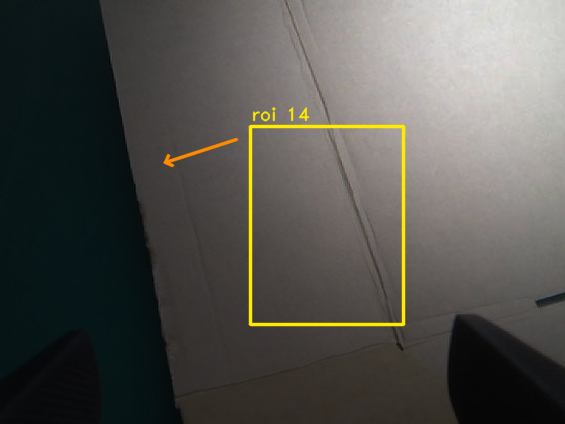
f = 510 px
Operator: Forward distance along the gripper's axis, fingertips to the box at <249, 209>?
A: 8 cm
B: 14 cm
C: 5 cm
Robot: B: 14 cm
